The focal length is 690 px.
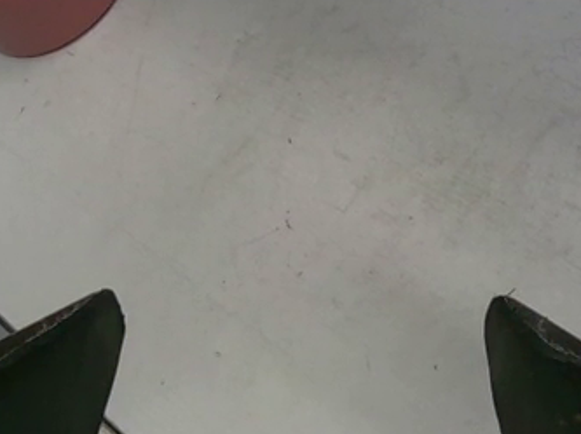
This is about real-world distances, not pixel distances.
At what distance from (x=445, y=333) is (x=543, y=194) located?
0.095 meters

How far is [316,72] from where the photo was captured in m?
0.452

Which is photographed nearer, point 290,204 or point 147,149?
point 290,204

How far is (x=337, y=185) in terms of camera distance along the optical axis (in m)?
0.415

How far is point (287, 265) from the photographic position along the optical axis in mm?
405

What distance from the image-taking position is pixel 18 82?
54.3cm

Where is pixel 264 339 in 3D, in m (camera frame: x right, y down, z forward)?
(-0.015, 0.070, 0.392)

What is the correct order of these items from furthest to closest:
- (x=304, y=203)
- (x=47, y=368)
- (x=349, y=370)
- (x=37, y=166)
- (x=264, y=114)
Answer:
1. (x=37, y=166)
2. (x=264, y=114)
3. (x=304, y=203)
4. (x=349, y=370)
5. (x=47, y=368)

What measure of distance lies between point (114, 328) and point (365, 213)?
267 mm

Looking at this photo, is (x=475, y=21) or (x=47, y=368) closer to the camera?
(x=47, y=368)

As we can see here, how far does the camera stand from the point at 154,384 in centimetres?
40.5

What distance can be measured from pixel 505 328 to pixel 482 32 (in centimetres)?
32.8

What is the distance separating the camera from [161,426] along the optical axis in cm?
39.3

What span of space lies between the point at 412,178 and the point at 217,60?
173 mm

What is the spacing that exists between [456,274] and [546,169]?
0.078m

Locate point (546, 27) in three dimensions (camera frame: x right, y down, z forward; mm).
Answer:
(156, -115, 408)

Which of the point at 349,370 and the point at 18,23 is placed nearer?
the point at 349,370

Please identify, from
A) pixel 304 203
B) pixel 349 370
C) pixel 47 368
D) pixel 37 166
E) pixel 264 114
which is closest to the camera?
pixel 47 368

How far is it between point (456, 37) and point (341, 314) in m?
0.189

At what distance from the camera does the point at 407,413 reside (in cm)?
34.9

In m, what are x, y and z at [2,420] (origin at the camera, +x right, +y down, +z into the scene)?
(-0.041, 0.029, 0.098)

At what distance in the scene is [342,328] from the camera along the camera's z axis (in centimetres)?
37.9

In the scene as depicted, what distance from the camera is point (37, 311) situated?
454mm
